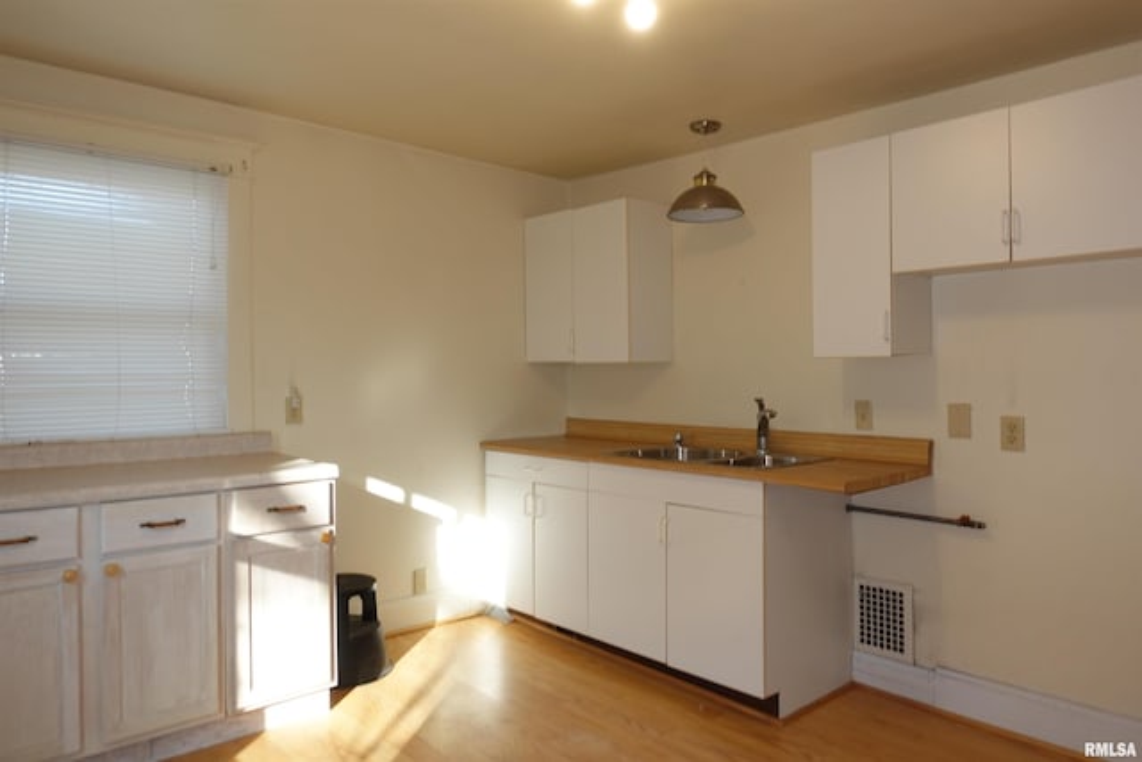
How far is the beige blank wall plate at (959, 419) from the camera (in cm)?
291.0
